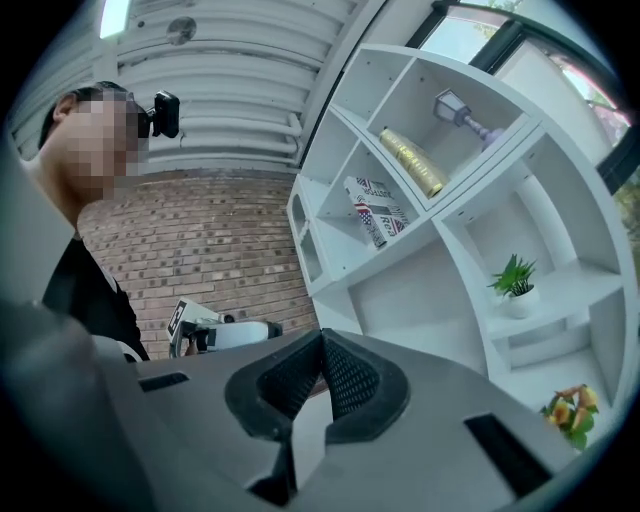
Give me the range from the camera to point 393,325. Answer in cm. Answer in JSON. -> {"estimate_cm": 68.4}
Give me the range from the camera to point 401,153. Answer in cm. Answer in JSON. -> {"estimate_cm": 28.6}
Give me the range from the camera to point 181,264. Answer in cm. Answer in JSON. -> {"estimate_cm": 70.0}
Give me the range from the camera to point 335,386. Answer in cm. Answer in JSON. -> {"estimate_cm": 8.0}
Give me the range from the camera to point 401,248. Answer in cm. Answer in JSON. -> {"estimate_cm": 42.3}
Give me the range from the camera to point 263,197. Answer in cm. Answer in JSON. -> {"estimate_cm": 115.8}
